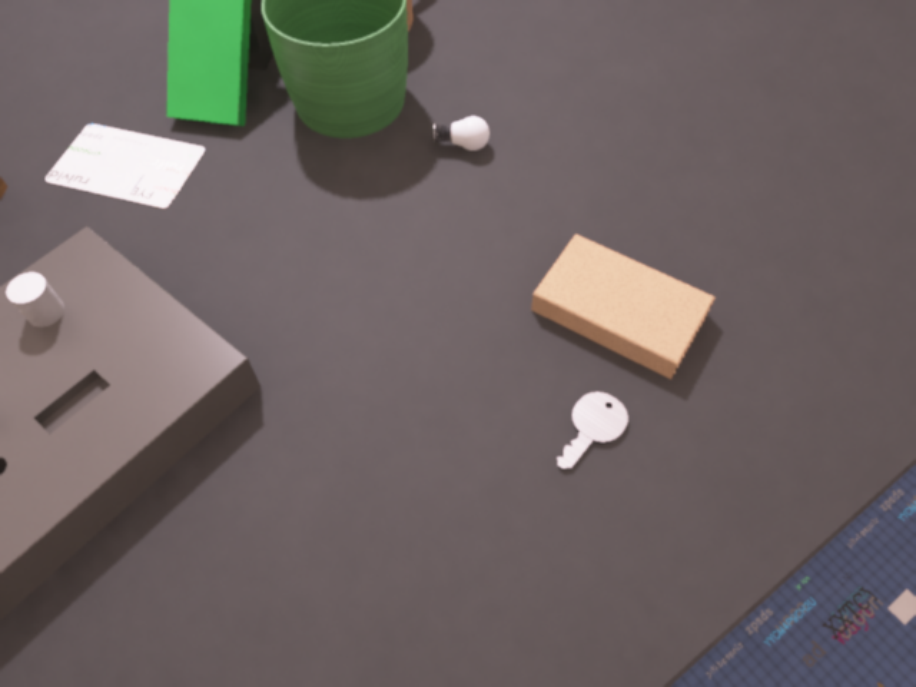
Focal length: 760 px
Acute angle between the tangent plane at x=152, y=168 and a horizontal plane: 0 degrees
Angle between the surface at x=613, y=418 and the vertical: 90 degrees
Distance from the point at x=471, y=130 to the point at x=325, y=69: 94 millimeters
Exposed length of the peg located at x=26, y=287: 21 millimeters
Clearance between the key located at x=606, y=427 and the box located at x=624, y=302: 27 millimeters
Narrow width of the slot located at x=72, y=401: 14 millimeters
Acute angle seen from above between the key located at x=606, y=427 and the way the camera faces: 49 degrees
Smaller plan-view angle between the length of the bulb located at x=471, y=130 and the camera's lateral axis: 3 degrees
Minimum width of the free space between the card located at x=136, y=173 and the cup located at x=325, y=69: 64 millimeters
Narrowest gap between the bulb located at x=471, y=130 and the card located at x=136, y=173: 148 millimeters
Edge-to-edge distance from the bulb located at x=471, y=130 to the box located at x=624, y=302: 94 millimeters
